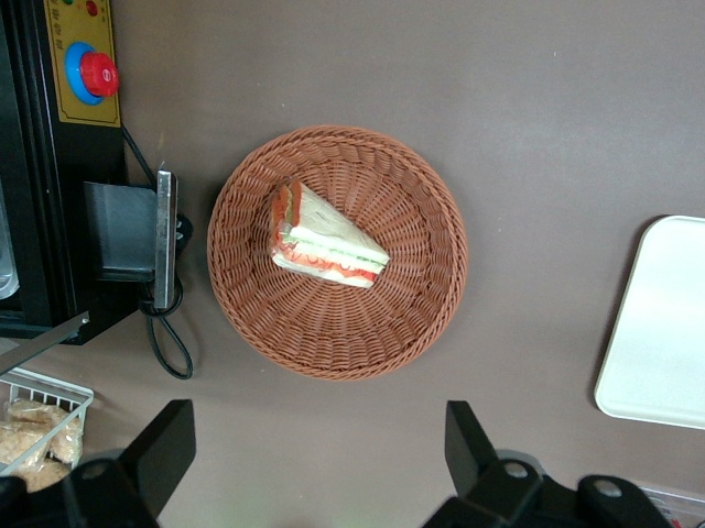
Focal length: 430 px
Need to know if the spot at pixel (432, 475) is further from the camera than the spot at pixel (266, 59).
Yep.
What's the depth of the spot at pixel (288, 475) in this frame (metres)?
It's roughly 0.628 metres from the lens.
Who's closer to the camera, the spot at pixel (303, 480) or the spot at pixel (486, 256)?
the spot at pixel (486, 256)
